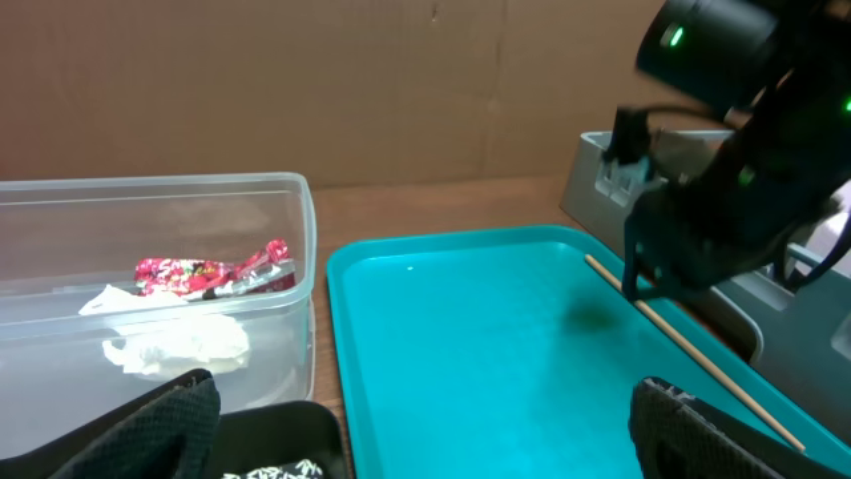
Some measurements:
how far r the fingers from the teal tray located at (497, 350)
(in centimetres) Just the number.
26.3
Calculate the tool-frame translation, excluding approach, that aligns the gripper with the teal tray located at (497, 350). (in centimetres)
right: 5.7, then down: 15.9
